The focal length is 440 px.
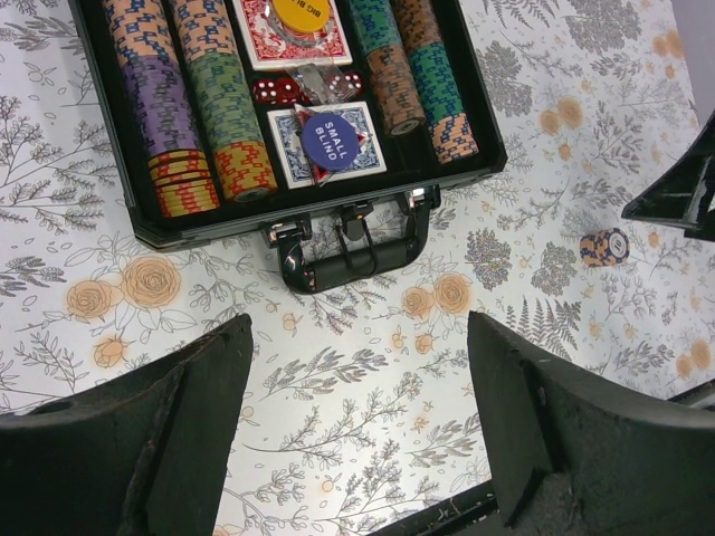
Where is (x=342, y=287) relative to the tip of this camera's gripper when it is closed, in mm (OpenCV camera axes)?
(-17, -4, 229)

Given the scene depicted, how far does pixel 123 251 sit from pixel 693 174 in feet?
1.473

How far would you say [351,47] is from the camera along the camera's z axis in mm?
388

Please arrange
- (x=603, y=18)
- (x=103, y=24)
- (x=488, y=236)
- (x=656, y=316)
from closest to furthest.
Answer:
1. (x=103, y=24)
2. (x=488, y=236)
3. (x=656, y=316)
4. (x=603, y=18)

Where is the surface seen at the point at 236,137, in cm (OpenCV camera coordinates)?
(-9.2, -9.4, 31.2)

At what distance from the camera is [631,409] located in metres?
0.069

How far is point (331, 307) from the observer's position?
1.218 ft

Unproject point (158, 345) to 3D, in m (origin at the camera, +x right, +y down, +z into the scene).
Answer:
(-0.149, 0.055, 0.315)

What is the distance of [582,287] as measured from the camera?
1.621ft

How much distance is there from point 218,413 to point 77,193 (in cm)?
27.0

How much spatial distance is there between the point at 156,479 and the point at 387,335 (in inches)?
12.37

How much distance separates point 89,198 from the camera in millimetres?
310

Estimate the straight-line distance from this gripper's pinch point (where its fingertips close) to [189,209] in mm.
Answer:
193

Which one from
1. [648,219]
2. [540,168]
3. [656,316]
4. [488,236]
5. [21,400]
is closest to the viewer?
[21,400]

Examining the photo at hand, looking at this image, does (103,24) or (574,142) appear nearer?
(103,24)

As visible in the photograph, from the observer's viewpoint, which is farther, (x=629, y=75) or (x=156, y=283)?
(x=629, y=75)

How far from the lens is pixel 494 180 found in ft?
1.519

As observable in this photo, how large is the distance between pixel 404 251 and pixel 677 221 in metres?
0.222

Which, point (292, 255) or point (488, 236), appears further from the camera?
point (488, 236)

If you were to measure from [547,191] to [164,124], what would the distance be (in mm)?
396

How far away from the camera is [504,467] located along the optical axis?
11.1 cm

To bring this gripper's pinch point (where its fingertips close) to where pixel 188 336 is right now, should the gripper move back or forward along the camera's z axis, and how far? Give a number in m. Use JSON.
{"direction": "forward", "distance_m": 0.175}

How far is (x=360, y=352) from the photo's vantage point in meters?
0.376

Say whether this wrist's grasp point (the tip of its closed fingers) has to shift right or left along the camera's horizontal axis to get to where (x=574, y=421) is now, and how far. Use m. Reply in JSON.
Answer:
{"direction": "right", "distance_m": 0.038}

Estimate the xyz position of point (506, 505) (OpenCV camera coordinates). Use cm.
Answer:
(3.6, 6.0, 10.9)

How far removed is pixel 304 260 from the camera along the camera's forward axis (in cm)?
34.1

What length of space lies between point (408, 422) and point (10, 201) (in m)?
0.344
